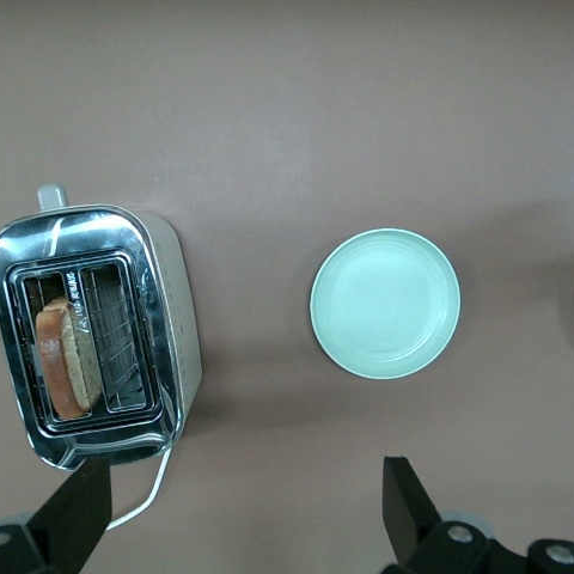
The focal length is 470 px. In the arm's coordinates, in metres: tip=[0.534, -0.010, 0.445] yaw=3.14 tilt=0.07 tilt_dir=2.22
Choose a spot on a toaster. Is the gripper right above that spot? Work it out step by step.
Toaster: at (96, 336)
Spot straight below the gripper: (256, 291)
Error right in the picture ≈ -0.153 m
Error up in the picture ≈ -0.015 m
Picture right, in the arm's axes = (cos(yaw), sin(yaw)) = (cos(3.14), sin(3.14)) = (-1.000, 0.002)
Picture up, in the arm's axes = (-sin(yaw), cos(yaw)) = (-0.002, -1.000)
Move = error right × picture right + error up × picture up = -0.153 × (-1.000, 0.002) + (-0.015) × (-0.002, -1.000) = (0.153, 0.015) m
New position = tip + move = (0.534, -0.010) + (0.153, 0.015) = (0.687, 0.005) m
Length of the move = √(0.153² + 0.015²) = 0.154 m
Lined up (within 0.02 m)? 0.154 ≥ 0.02, so no
